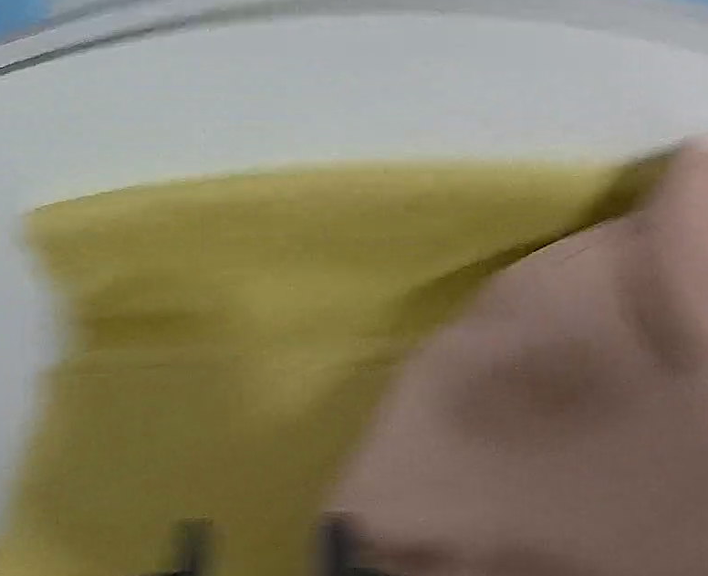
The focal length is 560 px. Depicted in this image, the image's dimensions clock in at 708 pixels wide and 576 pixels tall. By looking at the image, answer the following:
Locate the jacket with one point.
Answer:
[670,450]

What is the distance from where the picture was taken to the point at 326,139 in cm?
26.4

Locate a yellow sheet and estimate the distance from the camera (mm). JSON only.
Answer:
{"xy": [259, 313], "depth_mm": 275}

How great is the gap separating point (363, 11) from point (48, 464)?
23.8 cm

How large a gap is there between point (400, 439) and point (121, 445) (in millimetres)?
112

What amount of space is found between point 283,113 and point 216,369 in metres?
0.122

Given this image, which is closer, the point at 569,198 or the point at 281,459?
the point at 281,459

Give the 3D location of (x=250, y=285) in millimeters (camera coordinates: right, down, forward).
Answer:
(-51, -2, 277)

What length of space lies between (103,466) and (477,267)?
198 millimetres

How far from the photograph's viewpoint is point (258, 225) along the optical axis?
0.876 ft

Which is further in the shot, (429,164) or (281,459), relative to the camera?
(429,164)

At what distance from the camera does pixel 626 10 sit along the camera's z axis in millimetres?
224

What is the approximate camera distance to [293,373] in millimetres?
236

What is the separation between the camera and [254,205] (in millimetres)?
263

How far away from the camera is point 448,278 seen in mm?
280

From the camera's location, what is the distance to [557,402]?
214mm

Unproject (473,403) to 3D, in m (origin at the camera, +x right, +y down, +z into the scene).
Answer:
(0.048, 0.044, 0.217)

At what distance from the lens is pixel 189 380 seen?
234 mm
